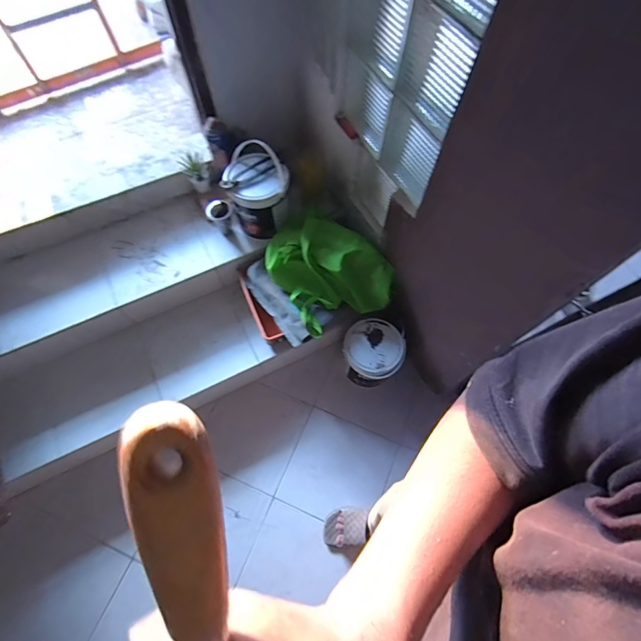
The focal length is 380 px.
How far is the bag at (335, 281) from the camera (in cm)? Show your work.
Endpoints: (306, 217), (372, 312)
Physical size ≈ 34.2 cm
Size in the image = √((372 − 306)² + (312 − 217)²) = 116 px
Depth = focal length × physical size ÷ size in the image = 380 × 34.2 ÷ 116 = 112.0 cm
